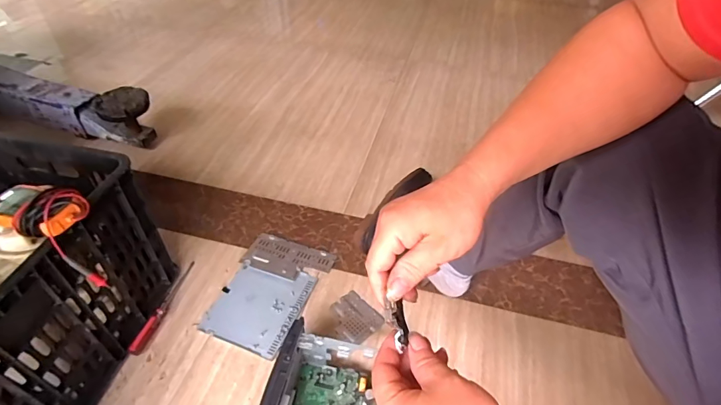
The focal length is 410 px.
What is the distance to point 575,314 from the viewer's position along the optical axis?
75.3 centimetres

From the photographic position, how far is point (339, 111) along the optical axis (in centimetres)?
124.4

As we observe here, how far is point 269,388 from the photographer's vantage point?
0.54 m

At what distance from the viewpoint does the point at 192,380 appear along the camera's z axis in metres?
0.67

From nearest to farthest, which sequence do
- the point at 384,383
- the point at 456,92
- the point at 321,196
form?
the point at 384,383 < the point at 321,196 < the point at 456,92

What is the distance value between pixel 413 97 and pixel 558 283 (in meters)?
0.73

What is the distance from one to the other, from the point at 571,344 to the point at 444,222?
54.2 cm

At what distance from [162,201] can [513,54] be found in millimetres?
1277

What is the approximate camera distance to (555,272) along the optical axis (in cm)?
81.8

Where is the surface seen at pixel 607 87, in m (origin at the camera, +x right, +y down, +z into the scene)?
(0.206, -0.096, 0.340)

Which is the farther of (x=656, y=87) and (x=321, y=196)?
(x=321, y=196)

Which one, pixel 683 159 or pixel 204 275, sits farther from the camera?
pixel 204 275

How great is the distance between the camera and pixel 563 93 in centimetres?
34.2

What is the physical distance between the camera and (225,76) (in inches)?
55.08

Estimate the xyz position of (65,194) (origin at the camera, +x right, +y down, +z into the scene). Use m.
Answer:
(-0.378, -0.011, 0.523)

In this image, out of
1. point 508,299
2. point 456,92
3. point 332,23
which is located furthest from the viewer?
point 332,23

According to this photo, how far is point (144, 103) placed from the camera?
1005 mm

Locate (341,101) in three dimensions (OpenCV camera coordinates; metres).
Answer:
(-0.059, -0.315, 1.279)

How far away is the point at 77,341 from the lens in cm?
58.8

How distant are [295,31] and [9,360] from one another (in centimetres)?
146.2

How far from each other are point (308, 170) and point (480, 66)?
0.79 m

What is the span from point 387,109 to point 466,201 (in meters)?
0.97
